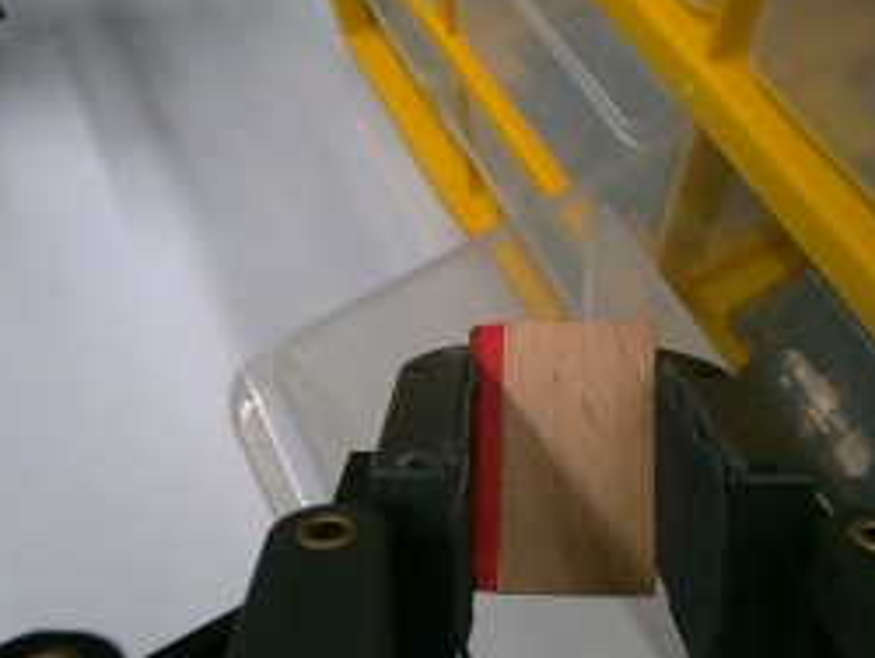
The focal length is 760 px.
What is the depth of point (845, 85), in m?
0.112
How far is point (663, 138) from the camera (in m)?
0.145
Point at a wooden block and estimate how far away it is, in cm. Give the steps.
Position in the image: (561, 400)
Edge pixels: (561, 323), (561, 593)
Apparent size = 593 - 323 = 270 px
Real size ≈ 2.8 cm
Distance = focal length × real size / apparent size = 760 × 2.8 / 270 = 7.9 cm
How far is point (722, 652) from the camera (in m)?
0.070
